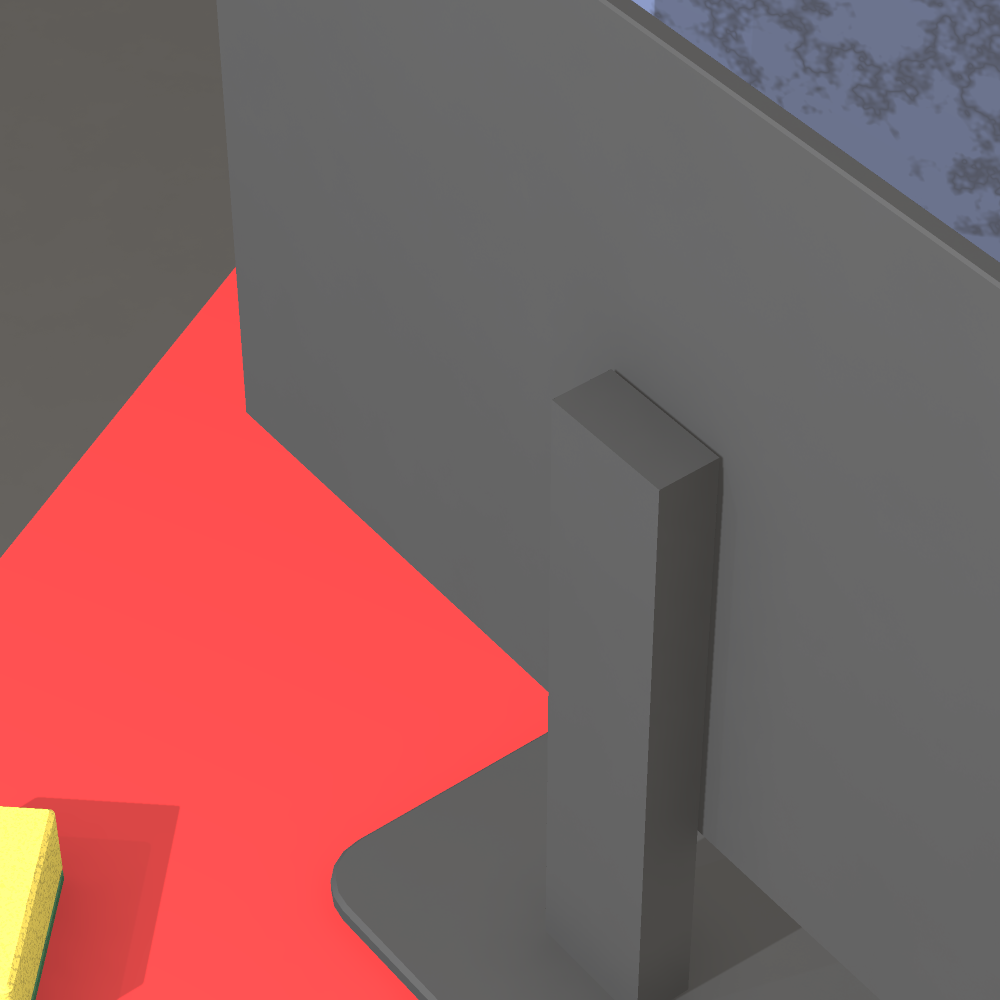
What distance separates pixel (184,379) from the camera (feet)?
Answer:
5.0
farther from camera: pixel (459,357) than pixel (664,209)? (Y/N)
Answer:
Y
Does pixel (215,85) appear deeper in the image than pixel (352,743)? (Y/N)
Answer:
Y
what depth is pixel (750,529) at
Give it in feet.
Answer:
3.5
Calculate the distance from pixel (750,529) to pixel (936,185). Give it in feet.
Answer:
1.2
What's the depth of pixel (936,185) in this frame (feet)?
Answer:
4.6
From pixel (459,357), how far is pixel (664,209) (feet)?
Answer:
0.6
